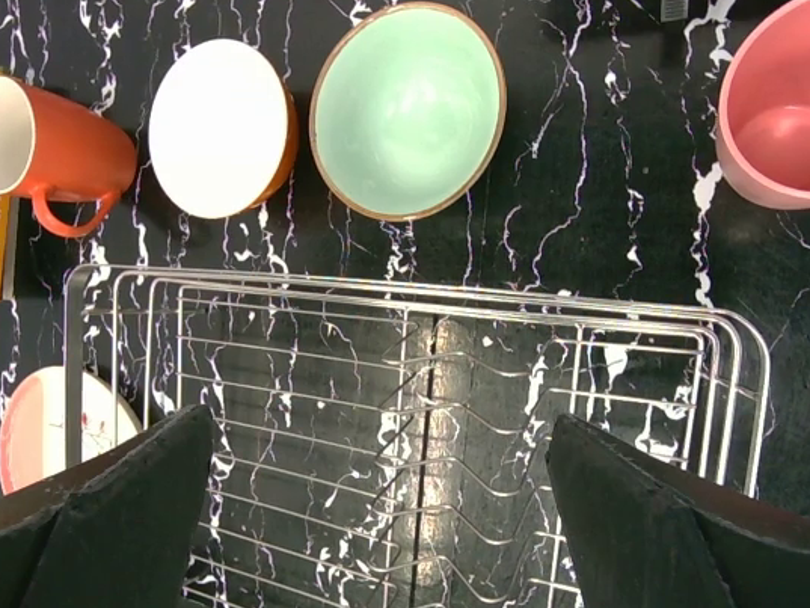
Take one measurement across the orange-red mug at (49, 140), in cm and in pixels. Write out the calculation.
Physical size ≈ 8.2 cm
Opposite edges: (16, 193), (74, 103)
Apparent size = √((74 − 16)² + (193 − 103)²) = 107 px
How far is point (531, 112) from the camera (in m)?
0.36
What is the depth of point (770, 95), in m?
0.30
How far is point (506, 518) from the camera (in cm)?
39.4
